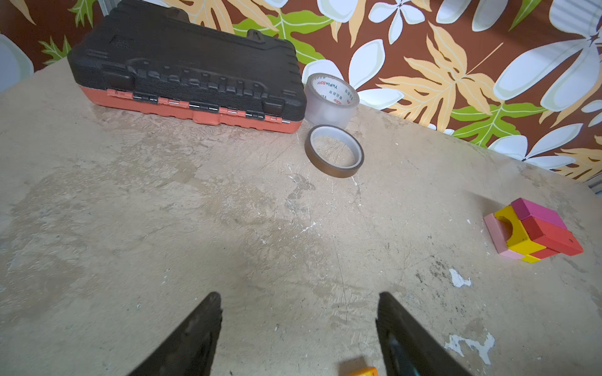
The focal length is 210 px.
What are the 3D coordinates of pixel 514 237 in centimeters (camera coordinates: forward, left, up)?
(29.2, -29.8, -6.7)

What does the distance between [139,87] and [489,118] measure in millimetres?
675

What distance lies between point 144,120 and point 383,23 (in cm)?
42.0

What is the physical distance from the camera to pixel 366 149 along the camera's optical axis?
36.3 cm

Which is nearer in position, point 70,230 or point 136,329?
point 136,329

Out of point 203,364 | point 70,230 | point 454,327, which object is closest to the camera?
point 203,364

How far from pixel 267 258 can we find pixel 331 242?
0.248 feet

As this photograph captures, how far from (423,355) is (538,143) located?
0.735 metres

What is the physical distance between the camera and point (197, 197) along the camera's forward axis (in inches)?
8.93

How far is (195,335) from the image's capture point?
71mm

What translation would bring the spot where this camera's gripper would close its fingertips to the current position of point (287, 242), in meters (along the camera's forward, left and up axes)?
(0.132, 0.012, -0.006)

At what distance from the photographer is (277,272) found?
206mm

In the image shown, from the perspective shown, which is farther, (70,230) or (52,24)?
(52,24)

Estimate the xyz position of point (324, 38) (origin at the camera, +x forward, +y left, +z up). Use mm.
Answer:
(412, -47, 268)

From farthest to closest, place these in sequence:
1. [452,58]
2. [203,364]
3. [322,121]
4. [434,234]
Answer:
[452,58] > [322,121] > [434,234] > [203,364]

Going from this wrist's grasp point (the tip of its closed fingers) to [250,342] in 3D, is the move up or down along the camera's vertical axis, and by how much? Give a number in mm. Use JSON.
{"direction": "down", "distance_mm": 67}

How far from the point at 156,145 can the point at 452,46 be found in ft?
1.715

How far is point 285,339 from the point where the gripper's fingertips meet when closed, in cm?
10.9

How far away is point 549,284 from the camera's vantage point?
0.986 ft

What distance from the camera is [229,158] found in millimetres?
268

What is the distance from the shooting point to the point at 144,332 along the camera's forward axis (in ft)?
0.510

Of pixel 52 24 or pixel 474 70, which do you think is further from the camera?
pixel 474 70

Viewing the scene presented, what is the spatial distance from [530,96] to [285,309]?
630 millimetres

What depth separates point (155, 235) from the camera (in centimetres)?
19.5

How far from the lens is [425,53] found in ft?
1.347

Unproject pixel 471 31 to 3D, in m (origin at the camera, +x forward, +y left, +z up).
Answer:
(0.379, -0.310, 0.260)

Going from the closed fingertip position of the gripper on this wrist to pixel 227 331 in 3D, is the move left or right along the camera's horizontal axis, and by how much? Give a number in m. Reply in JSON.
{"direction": "left", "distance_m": 0.058}
